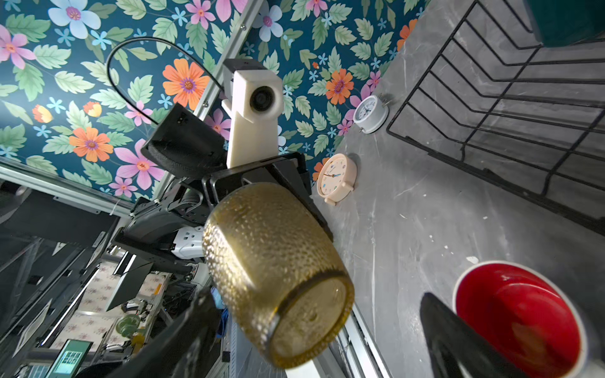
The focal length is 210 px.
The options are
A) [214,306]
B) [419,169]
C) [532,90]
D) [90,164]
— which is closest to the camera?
[214,306]

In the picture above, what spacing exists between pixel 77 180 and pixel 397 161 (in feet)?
2.783

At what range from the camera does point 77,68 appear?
50.5 centimetres

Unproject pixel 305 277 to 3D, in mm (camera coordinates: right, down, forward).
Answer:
(-5, 38, 90)

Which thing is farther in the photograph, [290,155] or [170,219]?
[170,219]

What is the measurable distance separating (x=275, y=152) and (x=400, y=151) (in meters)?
0.336

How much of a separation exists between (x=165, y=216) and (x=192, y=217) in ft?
0.194

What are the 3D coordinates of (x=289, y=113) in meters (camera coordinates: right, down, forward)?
(-0.089, -0.208, 0.687)

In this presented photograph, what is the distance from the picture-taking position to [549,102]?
0.905 ft

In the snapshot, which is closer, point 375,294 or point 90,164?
point 375,294

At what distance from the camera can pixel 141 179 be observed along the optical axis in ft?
2.074

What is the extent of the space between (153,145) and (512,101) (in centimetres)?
47.3

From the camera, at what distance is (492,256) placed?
10.45 inches

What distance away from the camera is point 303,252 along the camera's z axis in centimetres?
9.8

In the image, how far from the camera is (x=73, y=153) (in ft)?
1.847

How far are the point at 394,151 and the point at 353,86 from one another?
1.107ft

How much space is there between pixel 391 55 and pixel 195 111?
0.632 m

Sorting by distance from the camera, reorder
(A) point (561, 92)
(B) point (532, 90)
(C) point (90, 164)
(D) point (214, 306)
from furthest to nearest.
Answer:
(C) point (90, 164) → (B) point (532, 90) → (A) point (561, 92) → (D) point (214, 306)

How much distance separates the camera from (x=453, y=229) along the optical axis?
31.4cm

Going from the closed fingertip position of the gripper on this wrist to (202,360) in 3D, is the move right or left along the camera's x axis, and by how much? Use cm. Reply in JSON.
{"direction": "left", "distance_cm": 4.6}

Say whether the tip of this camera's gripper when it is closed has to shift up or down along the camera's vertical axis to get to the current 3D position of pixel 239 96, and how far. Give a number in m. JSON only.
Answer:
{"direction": "up", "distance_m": 0.110}

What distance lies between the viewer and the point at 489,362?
58 mm

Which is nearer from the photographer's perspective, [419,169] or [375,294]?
[375,294]

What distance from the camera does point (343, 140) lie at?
678 mm

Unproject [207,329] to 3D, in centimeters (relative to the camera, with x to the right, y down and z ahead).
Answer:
(-4.6, 5.9, 8.9)

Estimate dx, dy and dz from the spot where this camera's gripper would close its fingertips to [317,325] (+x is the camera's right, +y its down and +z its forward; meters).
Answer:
(0.002, 0.013, 0.005)

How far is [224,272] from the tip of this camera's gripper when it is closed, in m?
0.048
